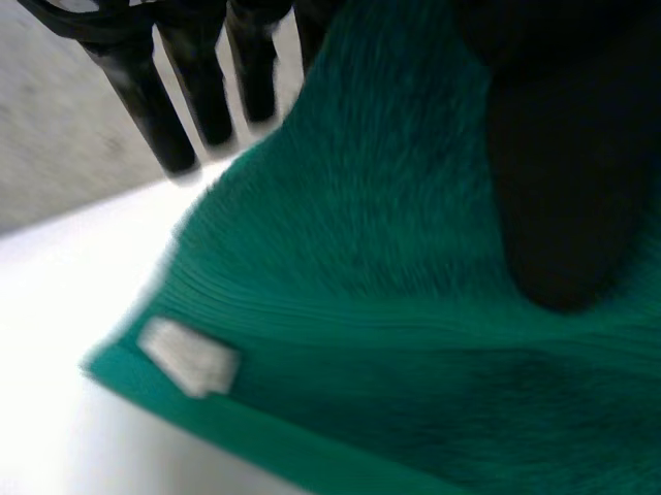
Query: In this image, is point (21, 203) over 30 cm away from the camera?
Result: yep
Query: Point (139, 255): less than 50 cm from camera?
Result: yep
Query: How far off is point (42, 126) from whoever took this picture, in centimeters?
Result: 54.5
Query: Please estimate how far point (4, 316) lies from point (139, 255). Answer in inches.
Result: 4.5
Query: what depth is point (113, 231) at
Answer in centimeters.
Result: 47.3
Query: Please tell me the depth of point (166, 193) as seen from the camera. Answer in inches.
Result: 23.1
